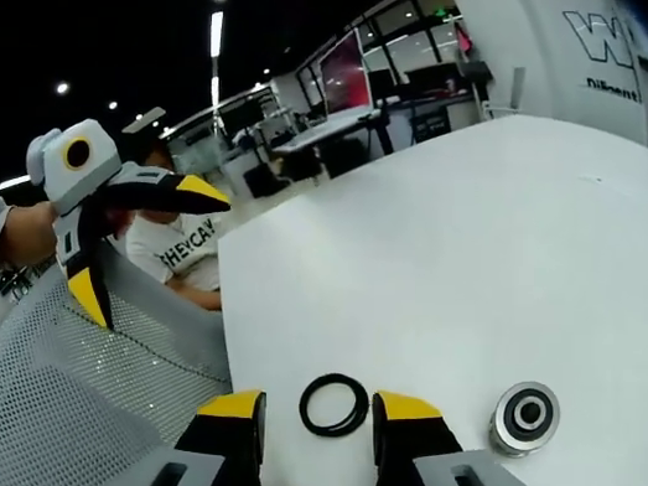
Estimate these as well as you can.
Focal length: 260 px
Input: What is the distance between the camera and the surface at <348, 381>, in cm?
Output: 16.6 cm
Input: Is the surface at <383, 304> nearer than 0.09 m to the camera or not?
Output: No
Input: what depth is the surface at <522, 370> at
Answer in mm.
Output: 121 mm
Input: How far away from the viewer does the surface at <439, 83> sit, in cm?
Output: 221.9 cm
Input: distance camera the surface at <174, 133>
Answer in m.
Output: 4.118 m
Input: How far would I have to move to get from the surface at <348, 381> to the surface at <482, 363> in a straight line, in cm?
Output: 9.6 cm
